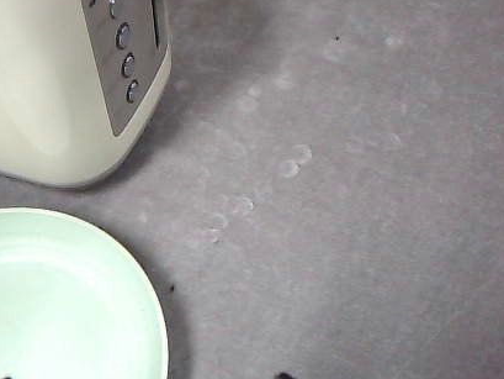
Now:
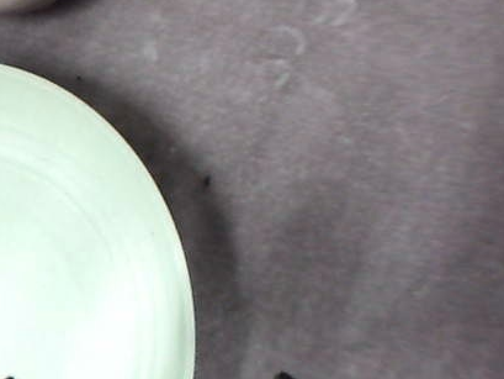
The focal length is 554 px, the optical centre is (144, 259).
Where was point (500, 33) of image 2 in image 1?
[323, 226]
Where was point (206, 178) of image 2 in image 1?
[172, 286]
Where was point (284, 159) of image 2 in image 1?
[215, 279]
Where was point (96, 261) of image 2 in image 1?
[104, 328]
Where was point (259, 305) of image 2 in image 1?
[201, 357]
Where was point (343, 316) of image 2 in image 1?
[247, 364]
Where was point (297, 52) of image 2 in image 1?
[223, 226]
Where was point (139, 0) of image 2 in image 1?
[137, 191]
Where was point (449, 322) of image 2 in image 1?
[302, 368]
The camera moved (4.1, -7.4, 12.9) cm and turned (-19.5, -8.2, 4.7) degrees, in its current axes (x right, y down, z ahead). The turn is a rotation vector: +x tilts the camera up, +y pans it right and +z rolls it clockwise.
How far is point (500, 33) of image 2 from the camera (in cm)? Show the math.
Same point in image 1: (323, 226)
Lens distortion: small
Without the rotation = (323, 226) rotated by (19.5, 8.2, -4.7) degrees = (425, -5)
Disparity in x = 425 − 500 = -75 px
Pixels from centre = 425 − 144 = 281 px
Depth = (focal length × move right − pixels from centre × move ahead) / disparity = (554 × 4.1 − 281 × 12.9) / (-75) = (2271.4 − 3624.9) / (-75) = -1353.5 / (-75) = 18.0 cm
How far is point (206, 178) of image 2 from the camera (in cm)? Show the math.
Same point in image 1: (172, 286)
Lens distortion: small
Without the rotation = (172, 286) rotated by (19.5, 8.2, -4.7) degrees = (251, 85)
Disparity in y = 85 − 178 = -93 px
Pixels from centre = 85 − 259 = -174 px
Depth = (focal length × move down − pixels from centre × move ahead) / disparity = (554 × (-7.4) − (-174) × 12.9) / (-93) = (-4099.6 − (-2244.6)) / (-93) = -1855 / (-93) = 19.9 cm
